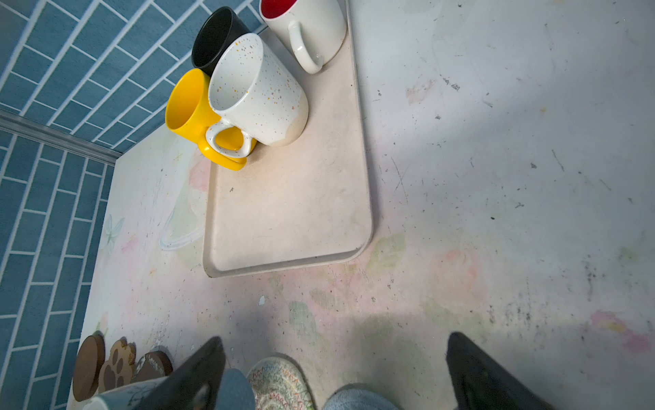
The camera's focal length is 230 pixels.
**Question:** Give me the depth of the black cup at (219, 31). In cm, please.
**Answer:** 31.2 cm

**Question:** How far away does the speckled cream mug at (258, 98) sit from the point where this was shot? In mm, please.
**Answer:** 241 mm

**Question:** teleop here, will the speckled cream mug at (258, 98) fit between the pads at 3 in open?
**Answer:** Nope

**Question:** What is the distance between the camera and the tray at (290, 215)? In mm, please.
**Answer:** 293 mm

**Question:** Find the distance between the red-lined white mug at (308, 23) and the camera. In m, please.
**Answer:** 0.266 m

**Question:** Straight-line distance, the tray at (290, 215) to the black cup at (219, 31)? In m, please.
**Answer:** 0.255 m

